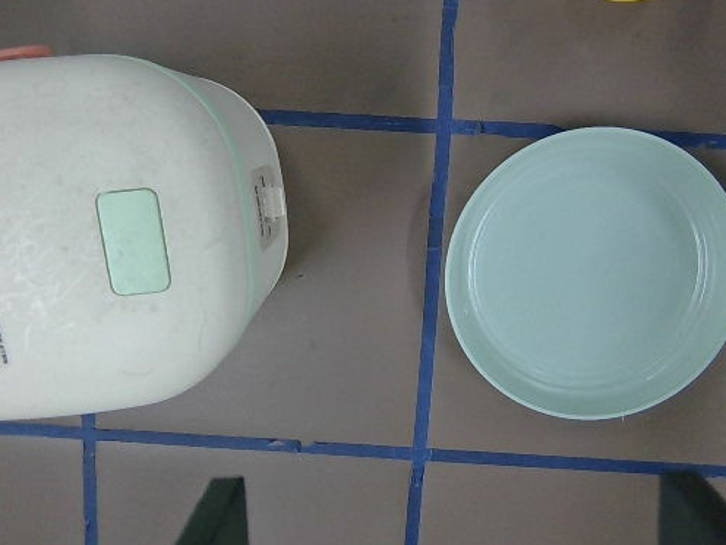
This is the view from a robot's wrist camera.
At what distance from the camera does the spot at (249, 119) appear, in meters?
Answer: about 0.39 m
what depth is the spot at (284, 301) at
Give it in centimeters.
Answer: about 49 cm
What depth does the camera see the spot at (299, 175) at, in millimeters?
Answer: about 472 mm
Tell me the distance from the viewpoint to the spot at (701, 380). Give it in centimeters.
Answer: about 48 cm
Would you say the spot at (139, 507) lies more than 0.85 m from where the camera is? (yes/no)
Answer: no
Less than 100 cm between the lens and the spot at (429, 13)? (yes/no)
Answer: yes
